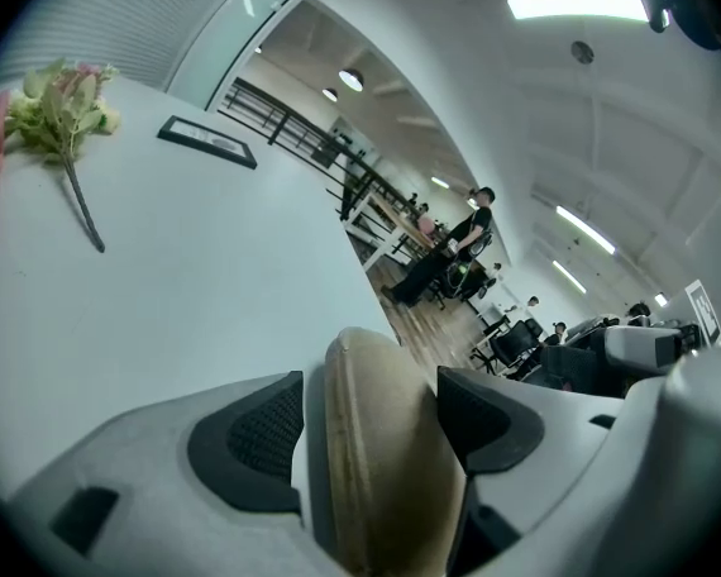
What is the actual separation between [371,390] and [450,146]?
3.531 metres

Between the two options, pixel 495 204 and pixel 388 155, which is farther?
pixel 388 155

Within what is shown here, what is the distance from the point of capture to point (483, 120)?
6.626 feet

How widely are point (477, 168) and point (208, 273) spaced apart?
152.04 inches

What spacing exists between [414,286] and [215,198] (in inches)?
82.24

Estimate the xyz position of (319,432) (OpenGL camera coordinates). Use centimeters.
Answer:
(-2.8, -9.7, -11.3)

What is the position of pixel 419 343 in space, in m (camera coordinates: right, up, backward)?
(0.608, -0.579, -1.913)

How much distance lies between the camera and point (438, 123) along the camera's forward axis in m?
2.031

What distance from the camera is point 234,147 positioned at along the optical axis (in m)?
0.323

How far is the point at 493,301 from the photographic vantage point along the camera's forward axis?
17.563 feet

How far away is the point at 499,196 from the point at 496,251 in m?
2.320

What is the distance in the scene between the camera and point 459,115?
1.924m

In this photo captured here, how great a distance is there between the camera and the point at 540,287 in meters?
4.510

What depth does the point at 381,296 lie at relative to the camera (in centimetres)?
210.0

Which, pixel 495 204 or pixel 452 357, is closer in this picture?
pixel 452 357

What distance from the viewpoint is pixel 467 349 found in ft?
9.197
